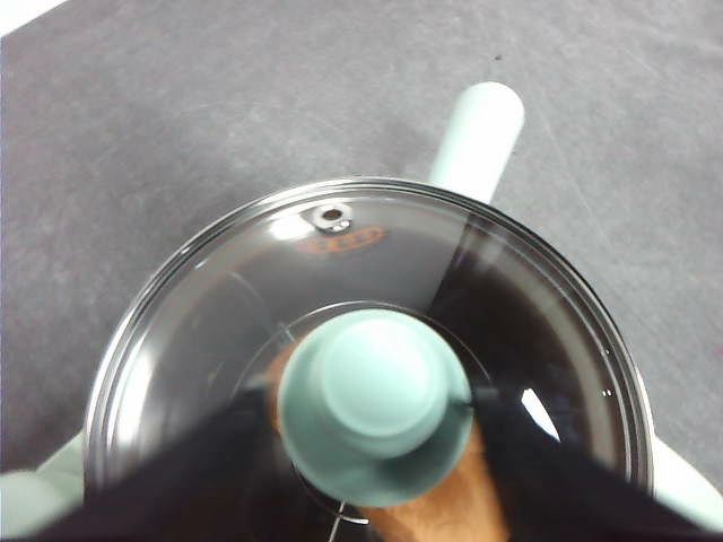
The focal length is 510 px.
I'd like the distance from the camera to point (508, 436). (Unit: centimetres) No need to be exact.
9 centimetres

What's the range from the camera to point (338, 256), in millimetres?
184 millimetres

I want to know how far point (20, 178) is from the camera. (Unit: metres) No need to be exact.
0.34 metres

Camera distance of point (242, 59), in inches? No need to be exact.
15 inches

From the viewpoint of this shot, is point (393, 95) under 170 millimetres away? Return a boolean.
False

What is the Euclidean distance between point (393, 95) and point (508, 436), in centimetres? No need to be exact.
33 centimetres

